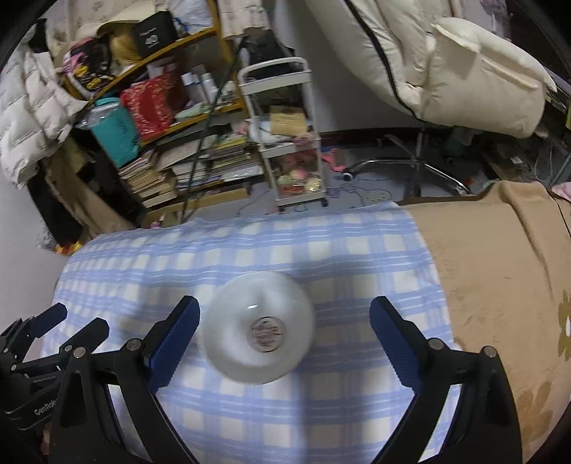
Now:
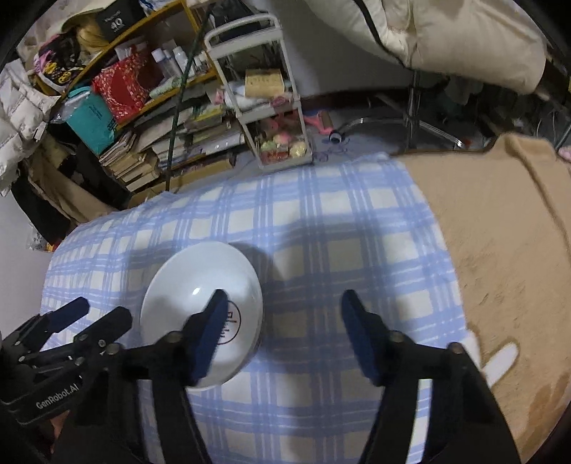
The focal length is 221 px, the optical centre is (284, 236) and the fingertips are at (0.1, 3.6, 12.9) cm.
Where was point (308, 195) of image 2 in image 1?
[336, 238]
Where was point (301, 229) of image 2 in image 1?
[330, 265]
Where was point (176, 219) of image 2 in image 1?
[219, 247]
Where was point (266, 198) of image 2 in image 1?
[301, 238]
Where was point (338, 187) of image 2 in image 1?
[360, 232]
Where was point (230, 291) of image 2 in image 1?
[276, 311]
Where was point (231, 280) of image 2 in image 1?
[278, 302]
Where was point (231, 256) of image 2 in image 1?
[273, 283]
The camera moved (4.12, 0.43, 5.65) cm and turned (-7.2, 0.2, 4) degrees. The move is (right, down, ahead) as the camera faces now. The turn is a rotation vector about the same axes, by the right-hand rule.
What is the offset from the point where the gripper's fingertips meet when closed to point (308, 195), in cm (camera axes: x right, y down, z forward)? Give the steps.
Same point in image 1: (336, 238)
Lens distortion: small
Without the rotation = (336, 238) rotated by (7.2, -0.2, -4) degrees = (335, 206)
Shift in x = 335 - 308 = 27 px
Pixels from centre = 335 - 284 = 51 px
Depth = (focal length * move right - pixels from centre * move ahead) / shift = (221 * 4.12 - 51 * 5.65) / 27 = (910.52 - 288.15) / 27 = 622.37 / 27 = 23.1 cm
Right of the camera = (x - centre x) * depth / focal length = (308 - 284) * 23.1 / 221 = 2.5 cm
Down from the camera = (y - centre y) * depth / focal length = (195 - 236) * 23.1 / 221 = -4.3 cm
Offset = (right, down, depth) - fingertips = (2.5, -4.3, 23.1) - (0.1, 3.6, 12.9) = (2.4, -7.9, 10.2) cm
Between the fingers? no
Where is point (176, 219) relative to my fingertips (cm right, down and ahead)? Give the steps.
Same point in image 1: (219, 247)
Lens distortion: too large to triangulate
Depth ≈ 25.3 cm
Right of the camera ≈ -13.7 cm
Down from the camera ≈ -2.1 cm
Offset = (right, down, depth) - fingertips = (-13.7, -2.1, 25.3) - (0.1, 3.6, 12.9) = (-13.8, -5.7, 12.4) cm
Between the fingers? no
